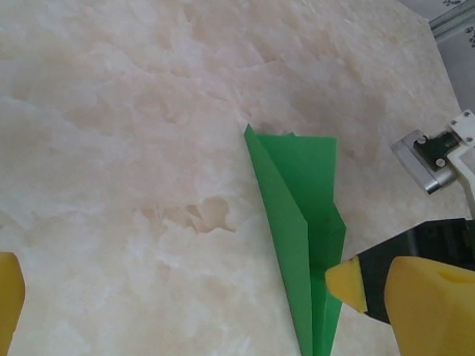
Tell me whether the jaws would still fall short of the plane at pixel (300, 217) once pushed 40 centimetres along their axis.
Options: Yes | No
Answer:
No
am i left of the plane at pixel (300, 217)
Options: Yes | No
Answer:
Yes
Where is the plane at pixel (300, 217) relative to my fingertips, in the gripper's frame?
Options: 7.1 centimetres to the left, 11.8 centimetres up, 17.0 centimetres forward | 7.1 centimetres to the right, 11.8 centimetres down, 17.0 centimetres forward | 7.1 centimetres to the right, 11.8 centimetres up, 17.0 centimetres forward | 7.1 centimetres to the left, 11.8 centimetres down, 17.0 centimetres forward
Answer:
7.1 centimetres to the right, 11.8 centimetres down, 17.0 centimetres forward
